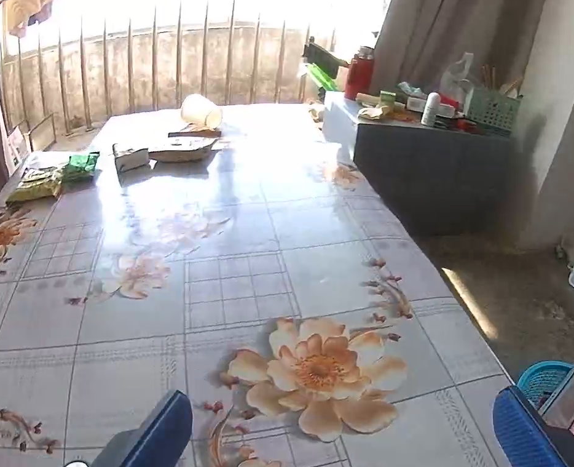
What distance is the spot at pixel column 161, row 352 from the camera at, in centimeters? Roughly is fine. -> ~29 centimeters
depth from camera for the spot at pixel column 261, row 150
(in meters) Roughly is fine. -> ~0.62 meters
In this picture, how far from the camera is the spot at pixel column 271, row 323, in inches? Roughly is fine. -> ~12 inches
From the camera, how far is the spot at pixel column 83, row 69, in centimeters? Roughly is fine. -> ~191 centimeters
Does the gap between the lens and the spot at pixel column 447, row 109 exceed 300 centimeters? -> Nope
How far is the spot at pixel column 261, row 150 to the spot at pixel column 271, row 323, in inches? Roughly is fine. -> ~15 inches
